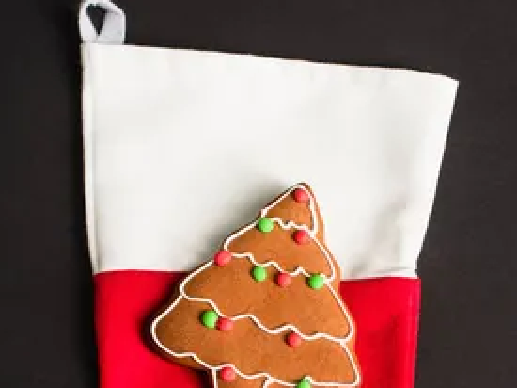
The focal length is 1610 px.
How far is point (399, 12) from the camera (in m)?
0.728
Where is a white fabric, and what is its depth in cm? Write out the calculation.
Pixel: (252, 151)
Edge pixels: (87, 147), (440, 159)
Span in pixels = sqrt((440 - 87)^2 + (159 - 147)^2) = 353 px
Actual span: about 15.0 cm
Distance = focal length * actual span / span in pixels = 1610 * 15.0 / 353 = 68.4 cm
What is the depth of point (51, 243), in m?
0.705
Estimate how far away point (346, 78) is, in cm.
68.9
